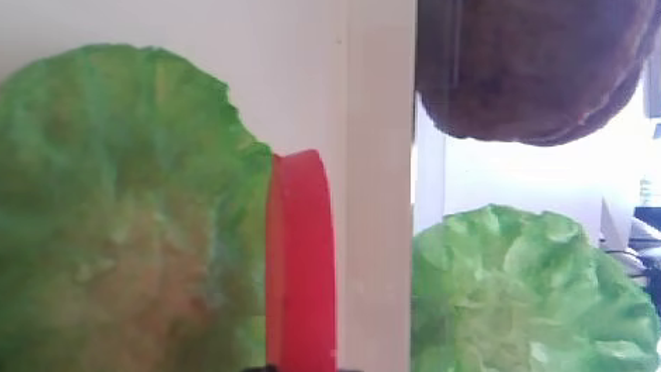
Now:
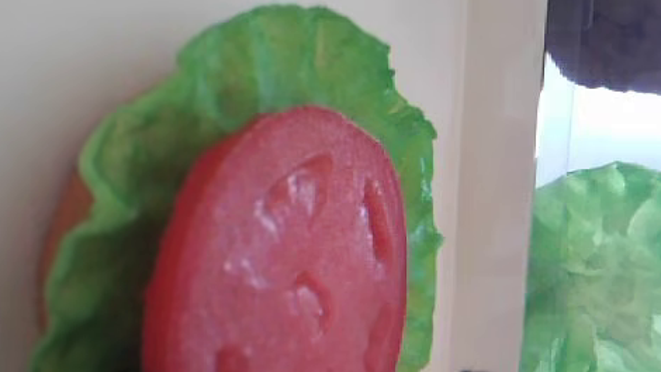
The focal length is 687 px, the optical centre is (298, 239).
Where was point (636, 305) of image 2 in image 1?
[515, 334]
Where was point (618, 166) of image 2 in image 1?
[492, 208]
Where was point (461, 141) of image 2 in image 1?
[348, 186]
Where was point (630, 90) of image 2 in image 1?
[494, 140]
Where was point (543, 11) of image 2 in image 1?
[412, 71]
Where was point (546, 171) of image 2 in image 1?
[427, 213]
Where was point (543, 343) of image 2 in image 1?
out of view
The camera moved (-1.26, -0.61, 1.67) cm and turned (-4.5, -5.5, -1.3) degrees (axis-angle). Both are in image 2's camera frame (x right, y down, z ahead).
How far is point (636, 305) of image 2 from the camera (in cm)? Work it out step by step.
In image 1: (515, 334)
Lens distortion: small
Without the rotation = (515, 334) rotated by (4.5, 5.5, 1.3) degrees = (586, 288)
Parallax in x = 586 − 636 = -50 px
Pixels from centre = 586 − 298 = 288 px
Depth = (focal length × move right − pixels from centre × move ahead) ÷ parallax = (687 × (-1.26) − 288 × 1.67) ÷ (-50) = (-865.62 − 480.96) ÷ (-50) = -1346.58 ÷ (-50) = 26.9 cm
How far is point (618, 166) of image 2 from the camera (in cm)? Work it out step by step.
In image 1: (492, 208)
Lens distortion: small
Without the rotation = (492, 208) rotated by (4.5, 5.5, 1.3) degrees = (568, 157)
Parallax in x = 568 − 618 = -50 px
Pixels from centre = 568 − 298 = 270 px
Depth = (focal length × move right − pixels from centre × move ahead) ÷ parallax = (687 × (-1.26) − 270 × 1.67) ÷ (-50) = (-865.62 − 450.9) ÷ (-50) = -1316.52 ÷ (-50) = 26.3 cm
